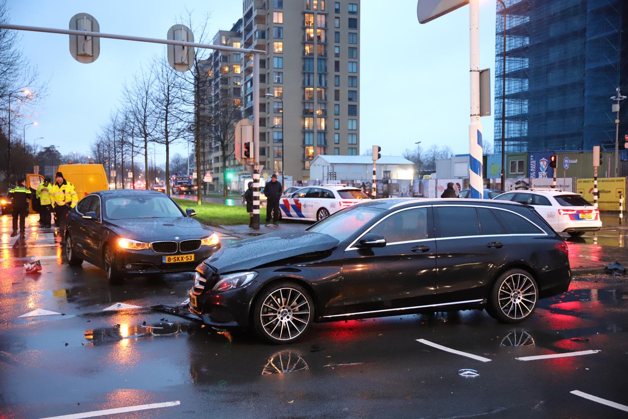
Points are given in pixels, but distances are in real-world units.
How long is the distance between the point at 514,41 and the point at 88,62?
54.2m

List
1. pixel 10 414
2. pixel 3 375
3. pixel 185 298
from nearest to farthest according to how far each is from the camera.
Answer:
pixel 10 414, pixel 3 375, pixel 185 298

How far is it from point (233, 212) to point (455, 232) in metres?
21.7

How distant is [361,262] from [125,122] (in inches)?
2017

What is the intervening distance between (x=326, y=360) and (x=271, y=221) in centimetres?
1837

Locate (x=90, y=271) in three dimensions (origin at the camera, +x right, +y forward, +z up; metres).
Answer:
(-4.54, 11.02, -1.25)

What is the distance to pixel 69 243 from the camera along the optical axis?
38.9 feet

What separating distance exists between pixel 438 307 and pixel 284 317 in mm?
1927

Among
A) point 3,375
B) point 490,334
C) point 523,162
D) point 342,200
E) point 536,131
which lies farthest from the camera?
point 536,131

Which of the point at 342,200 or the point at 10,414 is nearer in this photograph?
the point at 10,414

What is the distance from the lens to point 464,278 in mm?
6637

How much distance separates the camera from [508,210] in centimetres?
721

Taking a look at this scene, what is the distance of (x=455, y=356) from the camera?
18.3 ft

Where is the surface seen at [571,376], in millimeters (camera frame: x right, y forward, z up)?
(2360, 4988, -1532)

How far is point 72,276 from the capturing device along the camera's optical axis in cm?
1042

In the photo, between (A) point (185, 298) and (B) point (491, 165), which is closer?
(A) point (185, 298)

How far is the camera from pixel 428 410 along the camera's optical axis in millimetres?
4176

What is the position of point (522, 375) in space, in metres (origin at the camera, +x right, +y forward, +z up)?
(1.93, 5.02, -1.53)

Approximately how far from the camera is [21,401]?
14.3ft

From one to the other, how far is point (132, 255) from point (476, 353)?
5.83 m

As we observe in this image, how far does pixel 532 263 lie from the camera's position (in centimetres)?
698

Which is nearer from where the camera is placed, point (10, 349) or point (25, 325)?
point (10, 349)

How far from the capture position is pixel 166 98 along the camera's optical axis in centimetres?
3697
